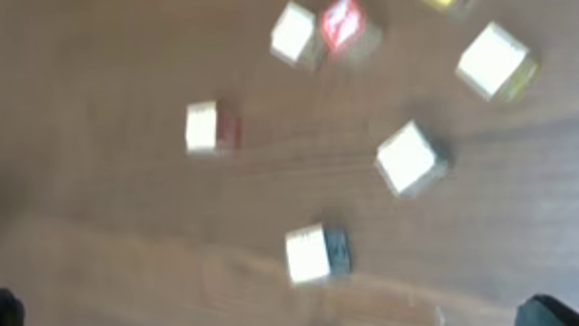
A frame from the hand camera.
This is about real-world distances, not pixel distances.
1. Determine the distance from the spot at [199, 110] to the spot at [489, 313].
A straight line from the spot at [199, 110] to the spot at [489, 313] would be 29.1 centimetres long.
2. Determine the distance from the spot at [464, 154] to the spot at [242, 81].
A straight line from the spot at [464, 154] to the spot at [242, 81] would be 20.4 centimetres long.
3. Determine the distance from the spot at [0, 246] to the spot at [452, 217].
A straight line from the spot at [0, 246] to the spot at [452, 217] would be 51.2 centimetres long.
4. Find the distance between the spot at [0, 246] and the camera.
The estimated depth of the spot at [0, 246] from the camera is 70.2 centimetres.
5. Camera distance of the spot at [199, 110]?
The depth of the spot at [199, 110] is 55.5 centimetres.
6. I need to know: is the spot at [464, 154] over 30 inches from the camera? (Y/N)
N
